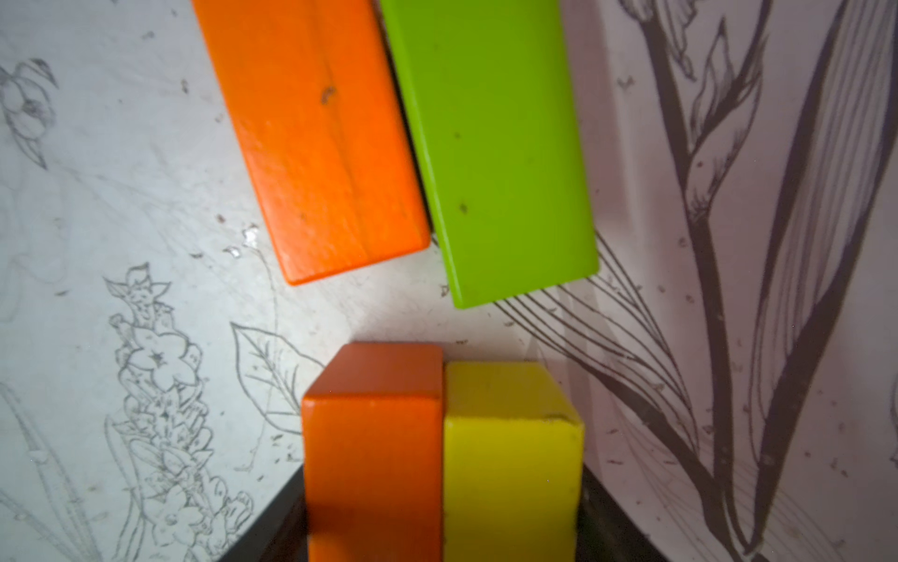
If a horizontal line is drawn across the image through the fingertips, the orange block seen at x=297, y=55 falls above it.
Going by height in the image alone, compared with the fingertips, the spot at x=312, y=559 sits lower.
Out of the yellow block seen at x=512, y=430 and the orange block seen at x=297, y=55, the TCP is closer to the yellow block.
